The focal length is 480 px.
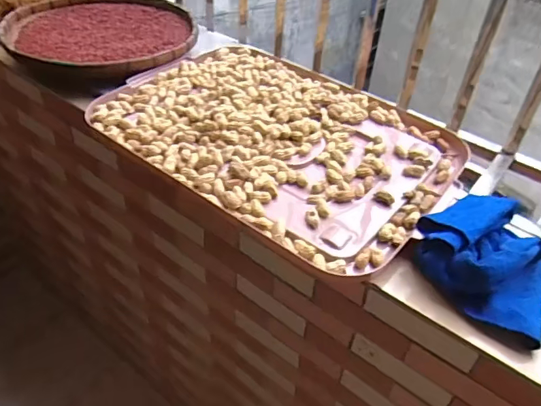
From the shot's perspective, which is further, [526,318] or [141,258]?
[141,258]

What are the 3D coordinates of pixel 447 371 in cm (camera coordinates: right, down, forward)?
(22.4, 21.2, 60.4)

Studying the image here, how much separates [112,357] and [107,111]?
1.00 metres

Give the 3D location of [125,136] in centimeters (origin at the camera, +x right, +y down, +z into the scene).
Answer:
(-23.4, -10.8, 76.6)

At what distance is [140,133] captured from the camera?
2.503 feet

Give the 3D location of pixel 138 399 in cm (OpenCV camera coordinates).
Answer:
(-41.4, 61.7, 150.3)

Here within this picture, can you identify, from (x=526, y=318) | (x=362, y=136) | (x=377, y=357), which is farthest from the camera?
(x=362, y=136)

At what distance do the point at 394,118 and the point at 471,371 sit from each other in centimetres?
47.8

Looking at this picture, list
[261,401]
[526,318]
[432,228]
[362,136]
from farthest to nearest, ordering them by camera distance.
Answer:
[261,401] > [362,136] > [432,228] > [526,318]

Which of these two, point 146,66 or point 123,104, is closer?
point 123,104

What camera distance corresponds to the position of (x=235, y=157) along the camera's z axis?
73.3 cm

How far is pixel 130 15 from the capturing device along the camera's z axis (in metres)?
1.15

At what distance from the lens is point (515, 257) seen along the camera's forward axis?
0.56 metres

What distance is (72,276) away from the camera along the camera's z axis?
1.45 meters

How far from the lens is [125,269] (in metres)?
1.18

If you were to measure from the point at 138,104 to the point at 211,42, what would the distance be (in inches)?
16.33

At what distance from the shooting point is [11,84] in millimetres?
1074

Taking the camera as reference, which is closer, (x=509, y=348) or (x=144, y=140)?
(x=509, y=348)

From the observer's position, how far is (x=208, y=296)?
0.94 m

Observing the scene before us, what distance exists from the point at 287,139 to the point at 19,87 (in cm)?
65.3

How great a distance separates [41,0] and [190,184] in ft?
2.44

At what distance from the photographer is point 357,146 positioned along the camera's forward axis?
2.696 ft

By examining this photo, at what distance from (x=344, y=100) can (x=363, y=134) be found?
0.11 metres
